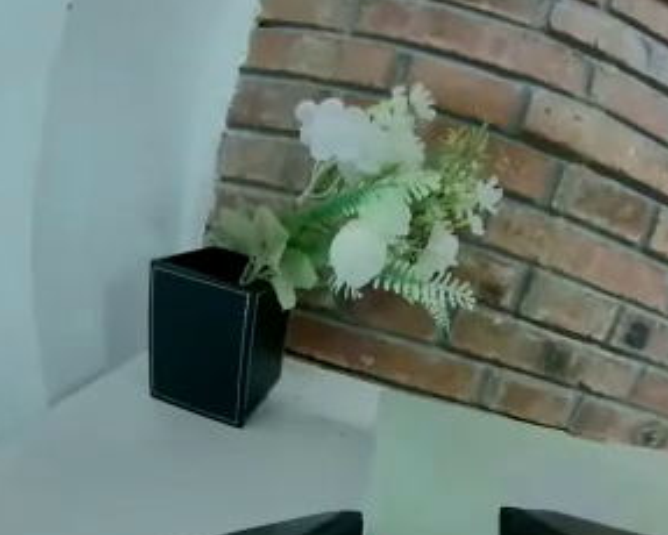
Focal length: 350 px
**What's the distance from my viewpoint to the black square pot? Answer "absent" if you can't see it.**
~261 millimetres

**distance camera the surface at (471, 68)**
~329 millimetres

